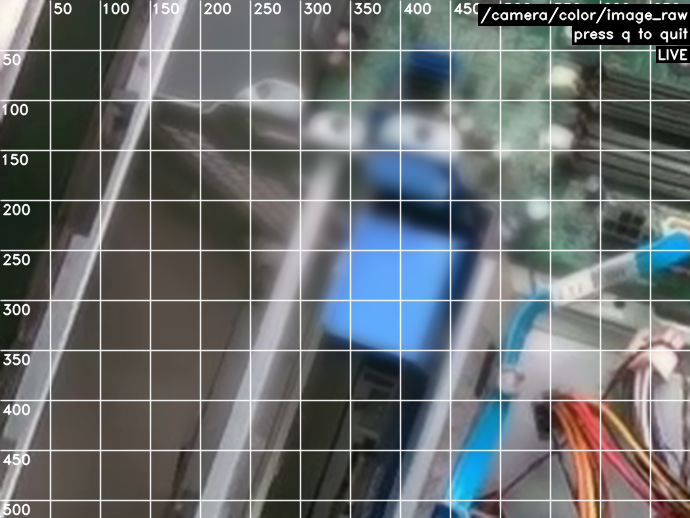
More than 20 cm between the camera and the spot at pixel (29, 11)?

Yep.

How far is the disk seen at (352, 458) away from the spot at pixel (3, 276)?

About 8.0 cm apart.

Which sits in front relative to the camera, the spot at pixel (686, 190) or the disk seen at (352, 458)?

Going with the disk seen at (352, 458).

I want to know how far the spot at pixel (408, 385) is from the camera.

Roughly 20.8 cm.

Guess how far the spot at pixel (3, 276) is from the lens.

Around 20.8 cm.

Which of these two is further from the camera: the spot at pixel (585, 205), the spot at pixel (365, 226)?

The more distant is the spot at pixel (585, 205).

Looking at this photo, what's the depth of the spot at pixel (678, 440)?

Somewhere near 32.8 cm.

